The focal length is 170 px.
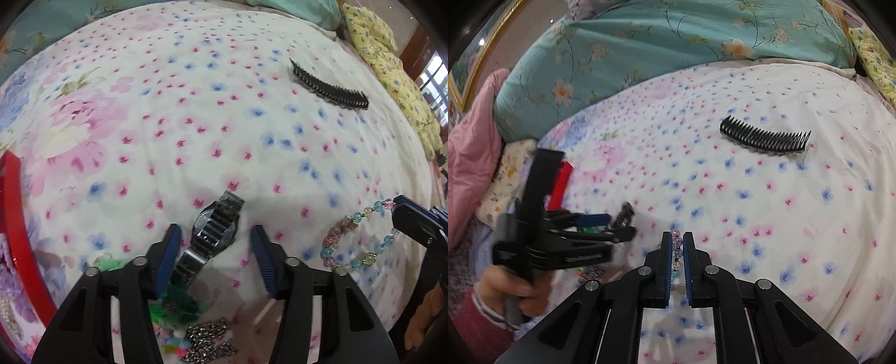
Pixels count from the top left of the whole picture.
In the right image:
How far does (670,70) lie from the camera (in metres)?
0.41

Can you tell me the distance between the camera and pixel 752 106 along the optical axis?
251 millimetres

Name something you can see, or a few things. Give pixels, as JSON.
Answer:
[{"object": "teal floral pillow", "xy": [661, 42]}]

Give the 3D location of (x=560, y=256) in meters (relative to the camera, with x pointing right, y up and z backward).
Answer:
(-0.096, -0.053, -0.113)

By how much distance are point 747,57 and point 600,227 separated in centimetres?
56.0

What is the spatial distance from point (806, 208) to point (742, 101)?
23.3 cm

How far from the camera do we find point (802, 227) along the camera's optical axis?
125 mm

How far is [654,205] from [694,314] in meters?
0.14

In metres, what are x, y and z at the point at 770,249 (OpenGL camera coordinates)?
(0.082, -0.050, -0.128)

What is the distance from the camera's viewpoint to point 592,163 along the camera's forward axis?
13.80 inches

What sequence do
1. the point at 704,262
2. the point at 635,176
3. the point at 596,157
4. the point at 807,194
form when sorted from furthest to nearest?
1. the point at 596,157
2. the point at 635,176
3. the point at 807,194
4. the point at 704,262

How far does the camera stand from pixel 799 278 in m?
0.10

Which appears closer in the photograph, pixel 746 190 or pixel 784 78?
pixel 746 190

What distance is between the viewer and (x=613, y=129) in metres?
0.41

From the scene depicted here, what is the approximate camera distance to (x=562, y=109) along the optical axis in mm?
474

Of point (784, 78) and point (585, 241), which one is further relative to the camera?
point (784, 78)

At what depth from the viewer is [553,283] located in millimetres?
210

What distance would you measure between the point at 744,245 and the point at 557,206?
34.4 centimetres
